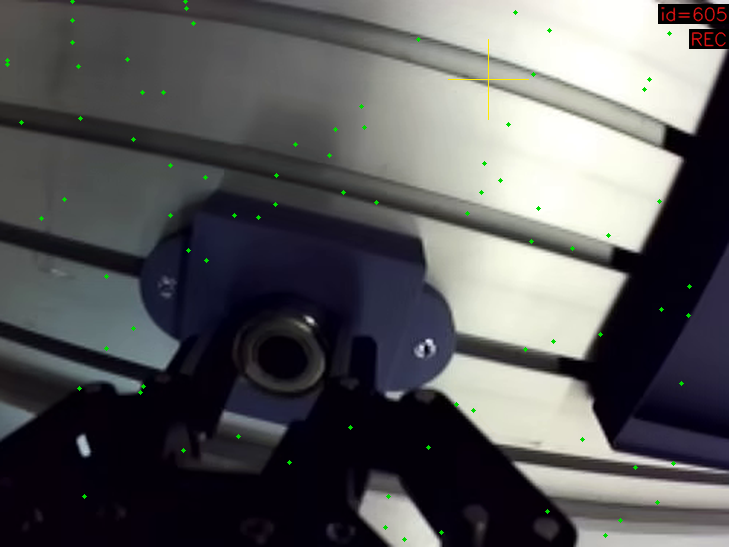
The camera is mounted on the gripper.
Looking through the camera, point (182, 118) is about 0.18 m away.
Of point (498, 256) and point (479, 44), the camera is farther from point (498, 256).
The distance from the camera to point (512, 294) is 0.20 m.
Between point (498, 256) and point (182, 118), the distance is 0.12 m.
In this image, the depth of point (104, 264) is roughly 0.21 m.
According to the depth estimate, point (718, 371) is 0.21 m from the camera.
